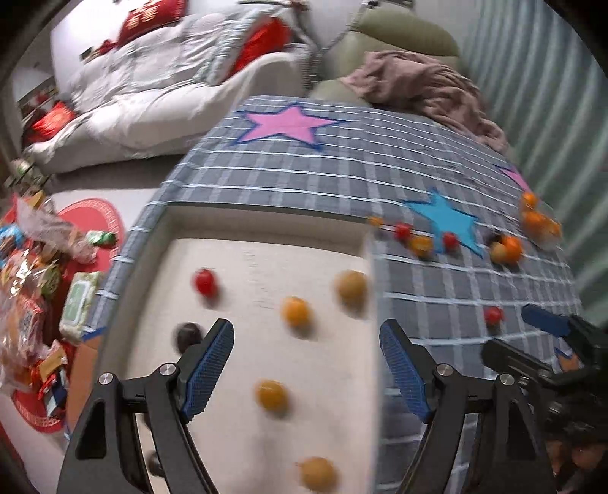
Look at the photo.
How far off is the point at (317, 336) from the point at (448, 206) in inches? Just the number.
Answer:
10.3
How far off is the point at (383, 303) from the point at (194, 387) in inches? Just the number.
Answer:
6.7
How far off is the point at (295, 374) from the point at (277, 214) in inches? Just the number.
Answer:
5.5
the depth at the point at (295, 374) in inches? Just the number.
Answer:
6.2
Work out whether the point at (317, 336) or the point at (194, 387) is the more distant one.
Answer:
point at (317, 336)
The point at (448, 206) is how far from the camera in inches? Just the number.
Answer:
11.3
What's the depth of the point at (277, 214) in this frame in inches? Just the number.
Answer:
8.4
